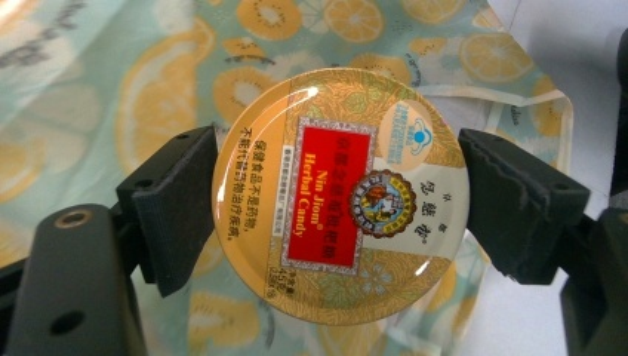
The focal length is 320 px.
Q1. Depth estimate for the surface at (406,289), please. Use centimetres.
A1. 8.2 cm

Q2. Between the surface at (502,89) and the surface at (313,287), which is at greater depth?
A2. The surface at (502,89)

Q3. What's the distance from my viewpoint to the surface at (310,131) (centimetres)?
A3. 8.0 cm

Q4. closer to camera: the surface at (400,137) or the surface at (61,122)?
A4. The surface at (400,137)

